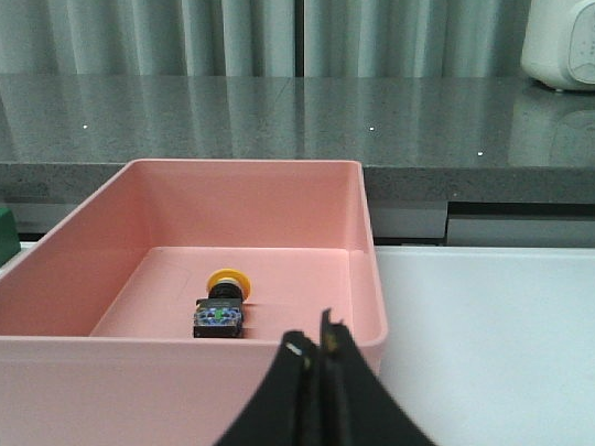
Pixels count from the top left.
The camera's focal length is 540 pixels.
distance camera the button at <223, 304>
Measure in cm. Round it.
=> 44
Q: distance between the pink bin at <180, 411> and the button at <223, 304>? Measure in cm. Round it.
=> 14
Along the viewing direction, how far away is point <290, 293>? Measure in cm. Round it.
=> 51
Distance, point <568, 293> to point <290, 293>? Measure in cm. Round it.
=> 26
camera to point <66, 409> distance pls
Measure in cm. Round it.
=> 31
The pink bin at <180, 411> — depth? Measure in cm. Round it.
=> 30
